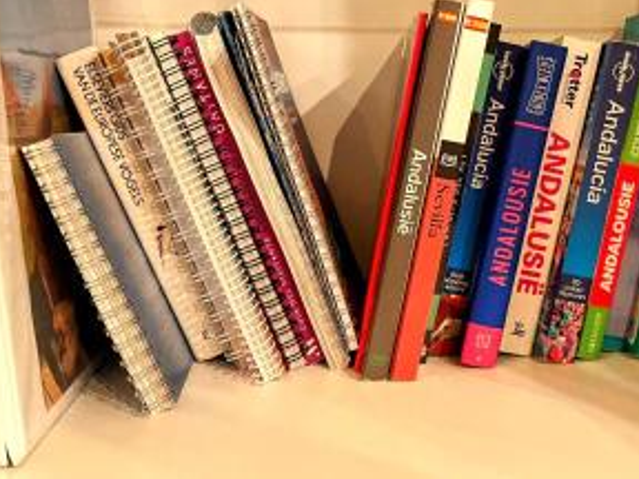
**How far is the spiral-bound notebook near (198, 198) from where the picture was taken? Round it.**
Approx. 0.61 m.

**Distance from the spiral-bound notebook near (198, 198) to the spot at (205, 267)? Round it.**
Approx. 0.04 m.

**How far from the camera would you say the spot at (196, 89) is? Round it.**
Approx. 0.60 m.

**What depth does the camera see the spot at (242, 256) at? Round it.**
Approx. 0.61 m.

